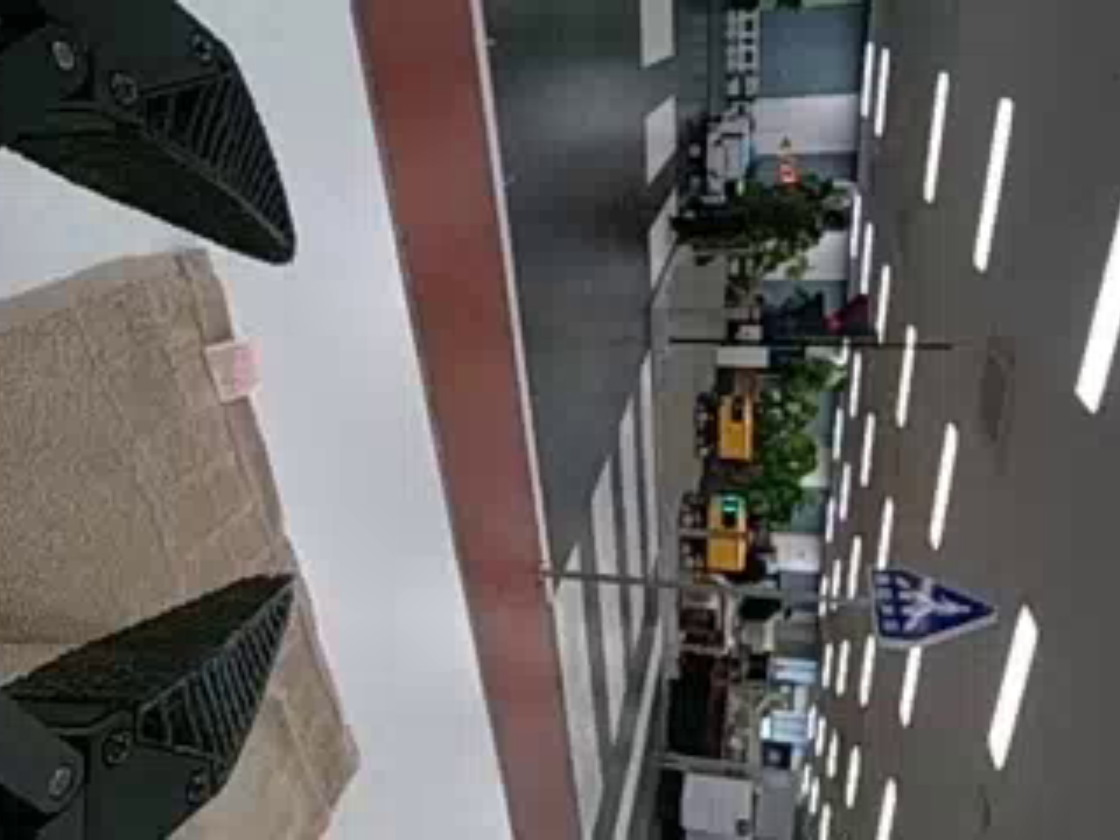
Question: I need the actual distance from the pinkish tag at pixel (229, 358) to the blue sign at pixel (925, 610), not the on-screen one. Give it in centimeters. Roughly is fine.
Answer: about 339 cm

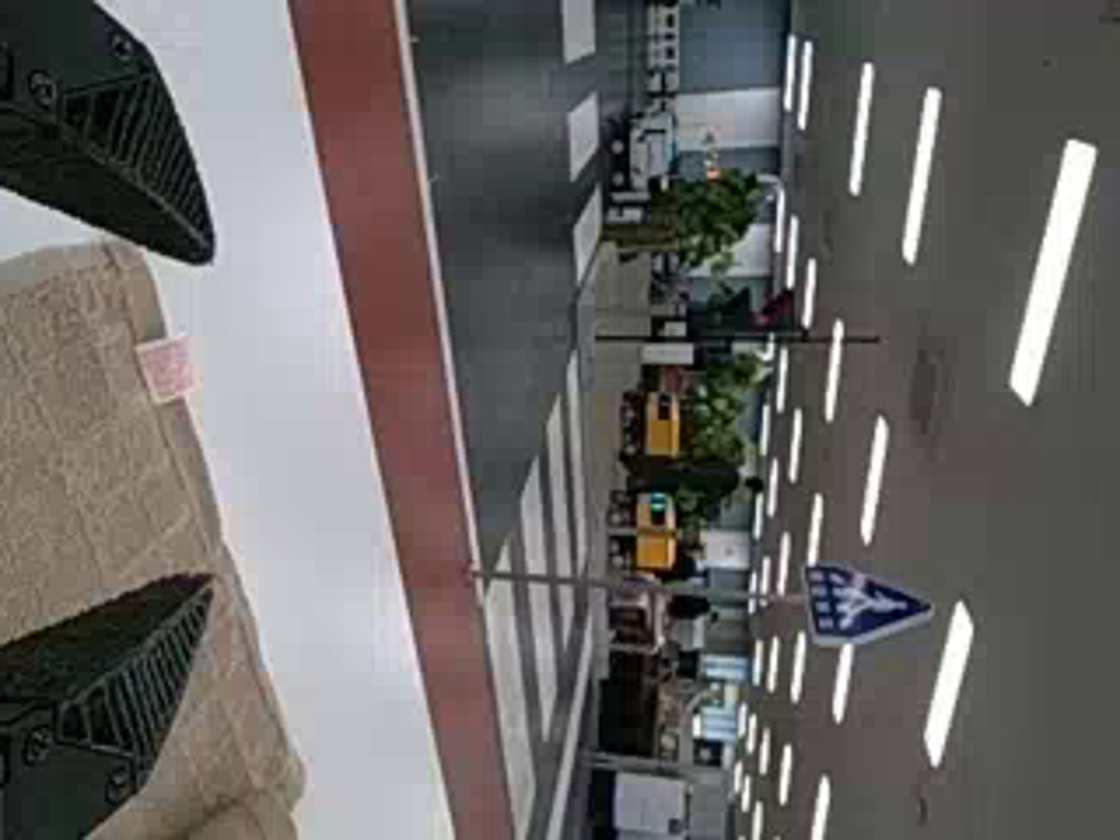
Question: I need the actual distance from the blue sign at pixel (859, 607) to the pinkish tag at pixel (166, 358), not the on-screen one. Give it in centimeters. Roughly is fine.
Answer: about 340 cm

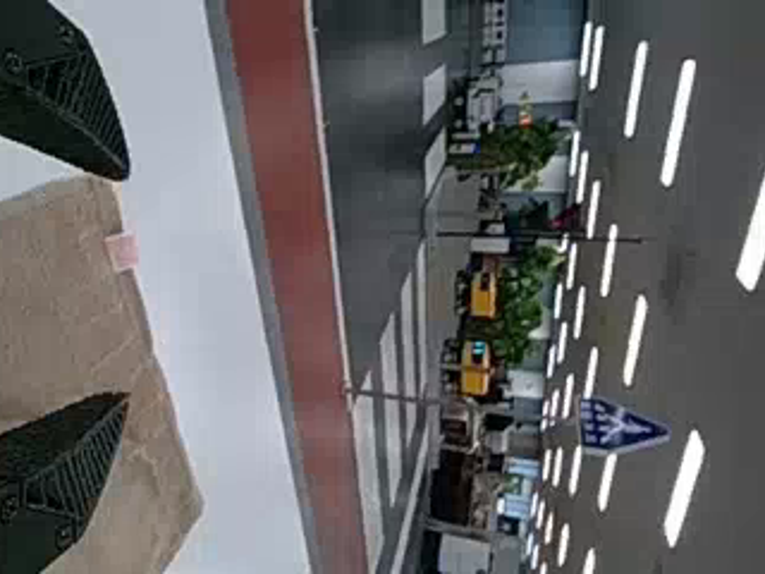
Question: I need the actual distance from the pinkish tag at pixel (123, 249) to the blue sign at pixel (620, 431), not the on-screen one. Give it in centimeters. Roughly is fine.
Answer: about 338 cm

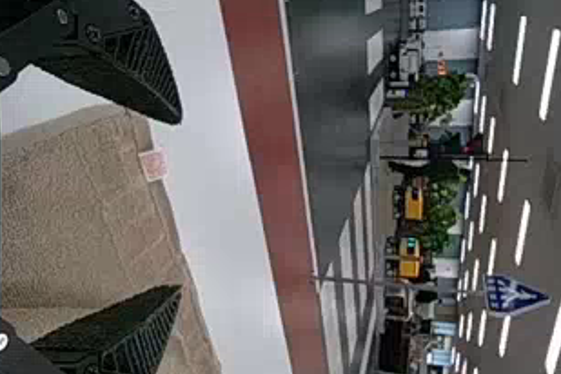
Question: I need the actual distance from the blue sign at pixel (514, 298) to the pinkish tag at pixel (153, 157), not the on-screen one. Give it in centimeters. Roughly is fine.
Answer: about 339 cm

